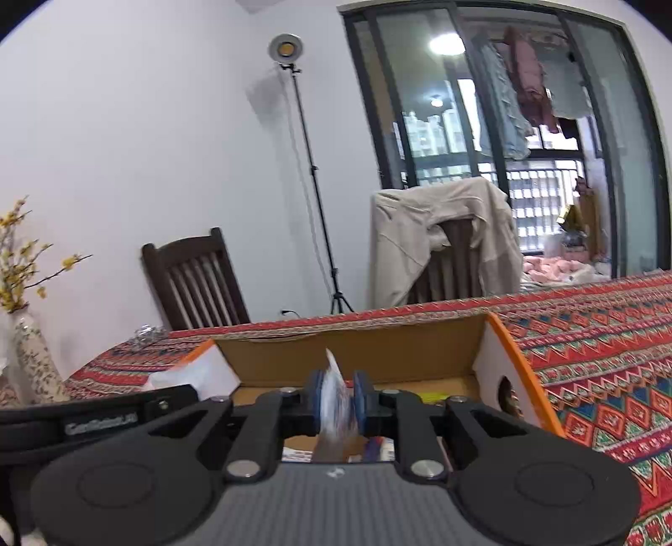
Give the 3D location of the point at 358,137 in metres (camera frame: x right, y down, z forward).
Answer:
(0.126, -0.973, 1.654)

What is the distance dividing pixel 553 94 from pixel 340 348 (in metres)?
3.04

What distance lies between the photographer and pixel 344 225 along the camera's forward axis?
1.73m

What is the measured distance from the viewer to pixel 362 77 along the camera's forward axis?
1.59m

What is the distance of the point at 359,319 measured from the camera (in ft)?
1.78

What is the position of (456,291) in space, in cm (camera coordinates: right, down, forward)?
(42.2, -4.4, 105.1)

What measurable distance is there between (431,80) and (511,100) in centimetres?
80.8

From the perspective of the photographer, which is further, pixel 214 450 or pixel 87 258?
pixel 87 258

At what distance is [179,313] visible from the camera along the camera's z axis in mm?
839

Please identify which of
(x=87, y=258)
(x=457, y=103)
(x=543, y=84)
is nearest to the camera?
(x=87, y=258)

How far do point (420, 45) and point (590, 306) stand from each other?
2.00 meters

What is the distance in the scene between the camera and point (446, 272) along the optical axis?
1048 millimetres

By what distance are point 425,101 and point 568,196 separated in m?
2.62

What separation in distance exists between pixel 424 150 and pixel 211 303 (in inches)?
60.93

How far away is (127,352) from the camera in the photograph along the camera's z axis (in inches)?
24.21

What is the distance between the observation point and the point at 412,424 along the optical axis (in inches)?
2.97

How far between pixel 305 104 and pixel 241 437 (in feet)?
6.13

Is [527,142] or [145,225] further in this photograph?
[527,142]

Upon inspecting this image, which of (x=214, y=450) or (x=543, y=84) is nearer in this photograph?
(x=214, y=450)

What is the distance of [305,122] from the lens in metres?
1.49

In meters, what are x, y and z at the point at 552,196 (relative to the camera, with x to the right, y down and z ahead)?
(2.612, -1.292, 2.955)

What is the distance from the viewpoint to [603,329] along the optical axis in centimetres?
30.7

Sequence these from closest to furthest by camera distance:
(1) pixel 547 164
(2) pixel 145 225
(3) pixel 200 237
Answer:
1. (2) pixel 145 225
2. (3) pixel 200 237
3. (1) pixel 547 164
